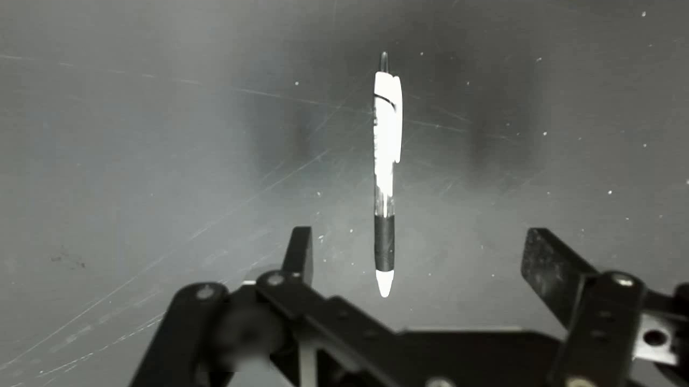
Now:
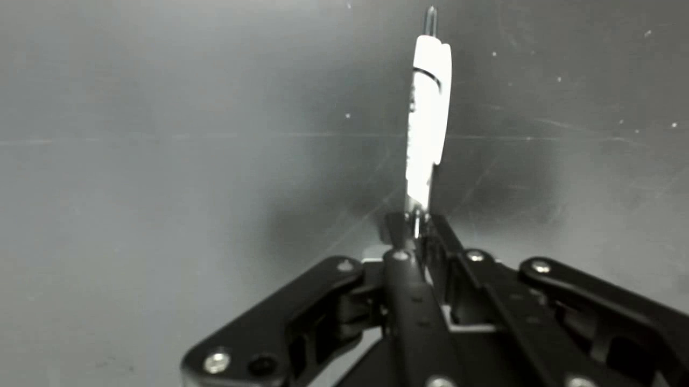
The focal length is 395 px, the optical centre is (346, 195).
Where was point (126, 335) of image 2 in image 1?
[83, 239]
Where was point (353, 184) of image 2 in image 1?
[294, 140]
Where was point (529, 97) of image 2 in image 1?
[442, 93]
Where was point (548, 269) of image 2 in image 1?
on the gripper
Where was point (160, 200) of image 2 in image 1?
[124, 128]
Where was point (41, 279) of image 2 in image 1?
[7, 181]
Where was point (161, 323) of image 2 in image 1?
[117, 232]
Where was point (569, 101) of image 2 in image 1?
[472, 102]
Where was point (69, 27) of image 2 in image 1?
out of view
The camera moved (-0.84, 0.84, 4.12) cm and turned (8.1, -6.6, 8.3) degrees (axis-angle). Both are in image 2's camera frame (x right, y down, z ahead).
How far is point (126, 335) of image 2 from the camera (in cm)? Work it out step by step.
In image 1: (83, 239)
Lens distortion: small
Without the rotation = (83, 239) rotated by (-8.1, 6.6, -8.3) degrees = (150, 325)
Parallax in x = 150 − 126 = 24 px
Pixels from centre = 150 − 346 = -196 px
Depth = (focal length × move right − pixels from centre × move ahead) / parallax = (395 × (-0.84) − (-196) × 4.12) / 24 = (-331.8 − (-807.52)) / 24 = 475.72 / 24 = 19.8 cm
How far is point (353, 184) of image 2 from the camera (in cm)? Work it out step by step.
In image 1: (294, 140)
Lens distortion: small
Without the rotation = (294, 140) rotated by (-8.1, 6.6, -8.3) degrees = (337, 201)
Parallax in y = 201 − 184 = 17 px
Pixels from centre = 201 − 195 = 6 px
Depth = (focal length × move down − pixels from centre × move ahead) / parallax = (395 × 0.84 − 6 × 4.12) / 17 = (331.8 − 24.72) / 17 = 307.08 / 17 = 18.1 cm
